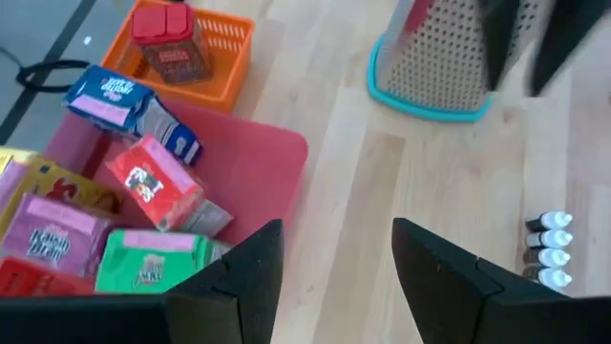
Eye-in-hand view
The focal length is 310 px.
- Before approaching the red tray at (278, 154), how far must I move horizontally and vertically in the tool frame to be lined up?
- Left 44mm / down 39mm.
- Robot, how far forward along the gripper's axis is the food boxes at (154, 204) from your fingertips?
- 106mm.
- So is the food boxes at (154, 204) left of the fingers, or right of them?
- Left.
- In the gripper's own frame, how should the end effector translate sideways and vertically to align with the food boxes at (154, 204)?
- Left 123mm / down 42mm.
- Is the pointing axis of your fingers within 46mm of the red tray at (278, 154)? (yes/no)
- No.
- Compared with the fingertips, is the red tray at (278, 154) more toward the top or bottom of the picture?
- Top.
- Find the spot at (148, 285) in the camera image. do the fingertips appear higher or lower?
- Higher.
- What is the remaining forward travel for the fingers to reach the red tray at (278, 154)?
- 230mm.
